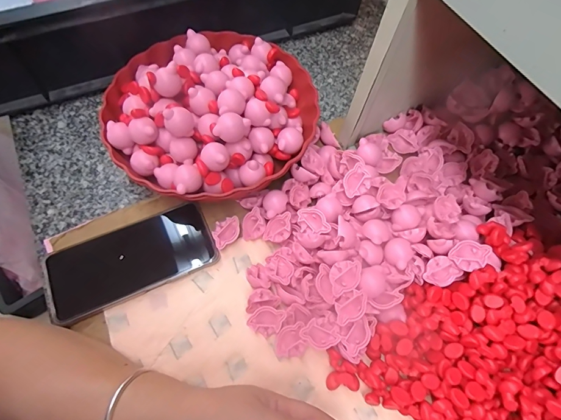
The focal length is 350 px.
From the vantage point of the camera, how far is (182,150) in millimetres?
360

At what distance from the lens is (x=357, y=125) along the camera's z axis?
0.392 meters

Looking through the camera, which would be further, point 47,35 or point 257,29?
point 257,29

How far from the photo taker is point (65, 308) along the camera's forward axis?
33.6cm

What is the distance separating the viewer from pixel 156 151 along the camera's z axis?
365 mm

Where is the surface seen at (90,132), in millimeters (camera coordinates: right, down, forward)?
(-240, -98, 438)

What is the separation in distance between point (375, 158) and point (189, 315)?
0.871 feet

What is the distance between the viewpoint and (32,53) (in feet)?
1.242

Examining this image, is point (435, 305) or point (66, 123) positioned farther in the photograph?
point (66, 123)

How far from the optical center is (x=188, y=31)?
41.1 centimetres

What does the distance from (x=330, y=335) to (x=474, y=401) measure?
5.15 inches

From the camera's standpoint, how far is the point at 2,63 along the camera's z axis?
14.72 inches

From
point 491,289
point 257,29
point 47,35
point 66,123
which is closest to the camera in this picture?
point 491,289

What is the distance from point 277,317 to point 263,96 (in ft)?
0.748

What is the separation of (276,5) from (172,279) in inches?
14.95

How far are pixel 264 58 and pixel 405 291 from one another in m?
0.320

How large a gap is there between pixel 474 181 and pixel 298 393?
290mm

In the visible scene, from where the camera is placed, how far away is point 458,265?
1.066 ft

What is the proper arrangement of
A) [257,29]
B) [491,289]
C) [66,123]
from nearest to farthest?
[491,289] → [66,123] → [257,29]

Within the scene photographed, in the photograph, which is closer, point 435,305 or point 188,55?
point 435,305

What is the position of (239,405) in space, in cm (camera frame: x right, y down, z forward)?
(-3.1, 14.8, 26.3)

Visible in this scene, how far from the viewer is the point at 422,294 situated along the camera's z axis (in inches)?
13.39

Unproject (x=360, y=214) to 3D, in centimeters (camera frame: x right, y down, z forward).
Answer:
(8.4, 0.5, 36.4)
